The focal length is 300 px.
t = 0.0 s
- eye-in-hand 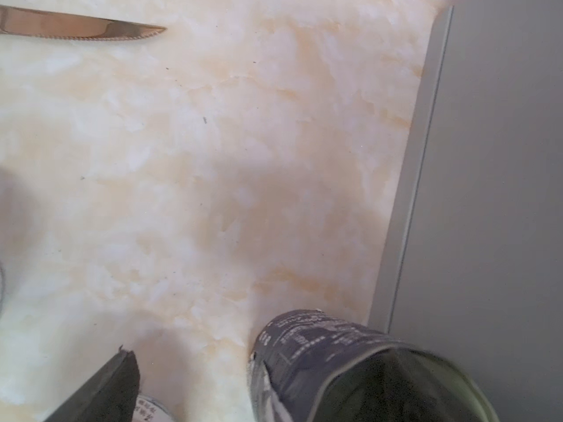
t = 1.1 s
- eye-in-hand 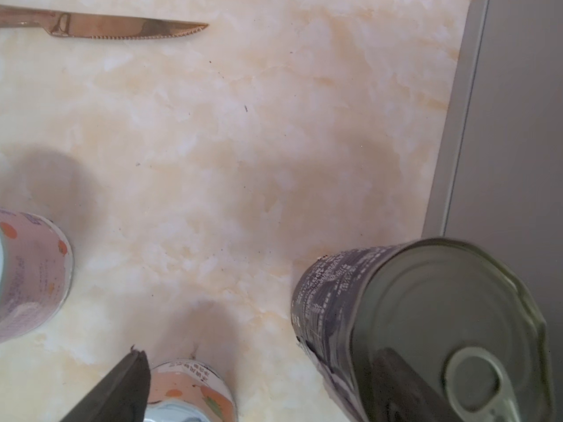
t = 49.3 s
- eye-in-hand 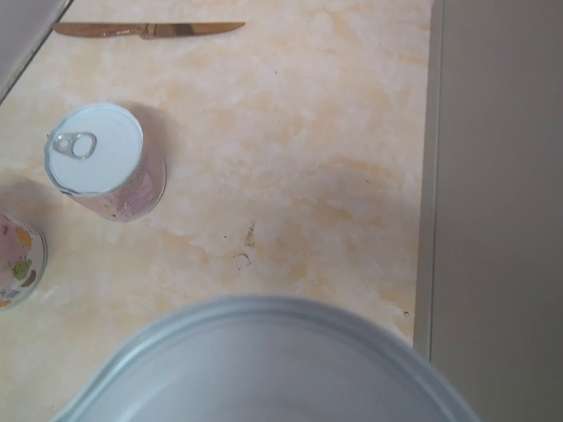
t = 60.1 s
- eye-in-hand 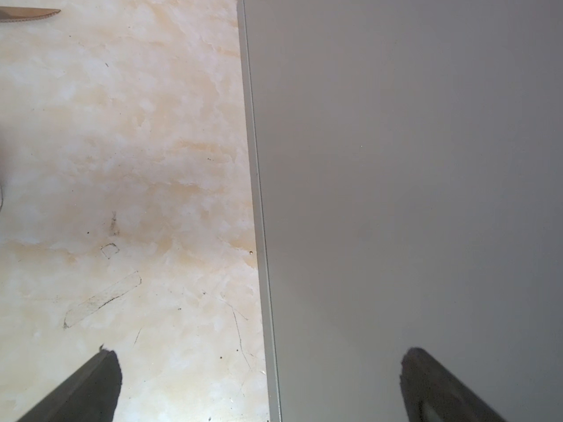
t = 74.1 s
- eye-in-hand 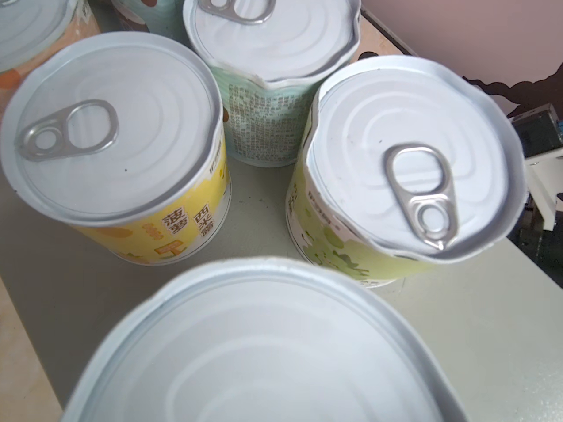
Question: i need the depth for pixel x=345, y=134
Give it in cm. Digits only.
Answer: 10.6

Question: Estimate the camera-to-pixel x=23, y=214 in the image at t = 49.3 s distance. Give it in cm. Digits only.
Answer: 25.1

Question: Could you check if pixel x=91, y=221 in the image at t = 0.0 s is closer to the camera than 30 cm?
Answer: Yes.

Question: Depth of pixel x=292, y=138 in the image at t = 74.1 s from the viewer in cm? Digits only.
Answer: 14.2

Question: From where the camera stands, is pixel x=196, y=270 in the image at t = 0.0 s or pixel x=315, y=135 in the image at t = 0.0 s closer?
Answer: pixel x=196, y=270 in the image at t = 0.0 s

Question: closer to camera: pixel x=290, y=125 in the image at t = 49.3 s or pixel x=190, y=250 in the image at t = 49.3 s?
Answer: pixel x=190, y=250 in the image at t = 49.3 s

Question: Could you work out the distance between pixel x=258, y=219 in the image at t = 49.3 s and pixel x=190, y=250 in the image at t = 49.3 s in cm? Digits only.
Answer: 6.5

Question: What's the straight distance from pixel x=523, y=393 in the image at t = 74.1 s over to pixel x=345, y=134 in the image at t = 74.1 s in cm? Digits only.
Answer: 13.6

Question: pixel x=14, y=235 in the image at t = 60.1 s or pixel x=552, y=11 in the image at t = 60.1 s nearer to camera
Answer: pixel x=552, y=11 in the image at t = 60.1 s

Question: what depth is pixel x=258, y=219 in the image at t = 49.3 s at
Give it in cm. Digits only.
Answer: 27.0

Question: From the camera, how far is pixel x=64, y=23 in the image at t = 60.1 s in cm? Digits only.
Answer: 30.1

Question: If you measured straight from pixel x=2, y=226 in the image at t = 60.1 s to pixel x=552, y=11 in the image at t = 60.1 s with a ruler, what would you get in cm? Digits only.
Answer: 37.0

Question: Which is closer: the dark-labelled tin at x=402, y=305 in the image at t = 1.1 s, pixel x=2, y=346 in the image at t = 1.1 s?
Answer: dark-labelled tin at x=402, y=305 in the image at t = 1.1 s

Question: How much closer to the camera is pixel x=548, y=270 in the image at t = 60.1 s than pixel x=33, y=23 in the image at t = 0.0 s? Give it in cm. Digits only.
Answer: 6.6

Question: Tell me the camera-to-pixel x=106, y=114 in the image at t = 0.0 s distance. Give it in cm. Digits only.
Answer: 19.2

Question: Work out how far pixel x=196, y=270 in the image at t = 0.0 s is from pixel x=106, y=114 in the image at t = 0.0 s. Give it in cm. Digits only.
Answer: 11.8

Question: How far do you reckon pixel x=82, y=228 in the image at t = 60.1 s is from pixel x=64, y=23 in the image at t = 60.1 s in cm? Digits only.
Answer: 22.0

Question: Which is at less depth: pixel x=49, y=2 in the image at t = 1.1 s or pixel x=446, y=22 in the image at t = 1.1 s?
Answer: pixel x=49, y=2 in the image at t = 1.1 s

